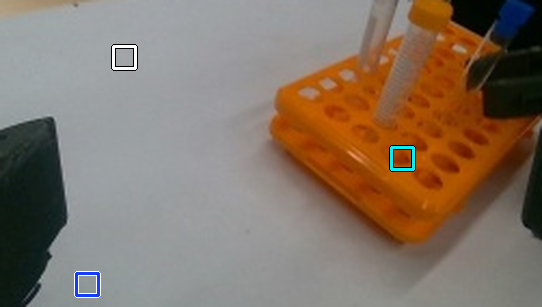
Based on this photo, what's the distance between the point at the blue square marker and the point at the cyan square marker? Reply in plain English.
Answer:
I get 189 millimeters.
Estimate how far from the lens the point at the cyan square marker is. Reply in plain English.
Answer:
The depth is 287 millimeters.
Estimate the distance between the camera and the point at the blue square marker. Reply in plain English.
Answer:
Close to 230 millimeters.
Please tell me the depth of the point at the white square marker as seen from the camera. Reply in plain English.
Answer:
Estimated at 376 millimeters.
